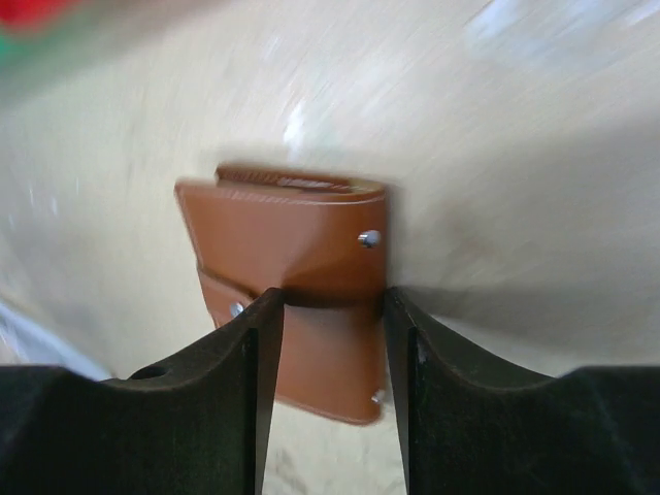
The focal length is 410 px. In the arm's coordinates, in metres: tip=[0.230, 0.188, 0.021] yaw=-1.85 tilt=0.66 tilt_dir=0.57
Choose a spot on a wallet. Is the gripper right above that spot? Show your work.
Wallet: at (301, 232)
Where the gripper would land: (333, 295)
Offset right in the image: about -0.009 m
Offset up in the image: about 0.025 m
Image right, in the arm's axes = (cos(yaw), sin(yaw)) = (cos(-1.85), sin(-1.85)) = (-0.276, -0.961)
Image up, in the arm's axes = (-sin(yaw), cos(yaw)) = (0.961, -0.276)
Move = offset right * image right + offset up * image up = -0.009 * (-0.276, -0.961) + 0.025 * (0.961, -0.276) = (0.027, 0.002) m
New position = tip + move = (0.230, 0.188) + (0.027, 0.002) = (0.257, 0.190) m
Length of the move = sqrt(0.027^2 + 0.002^2) = 0.027 m
Lined up (within 0.02 m)? 0.027 >= 0.02, so no
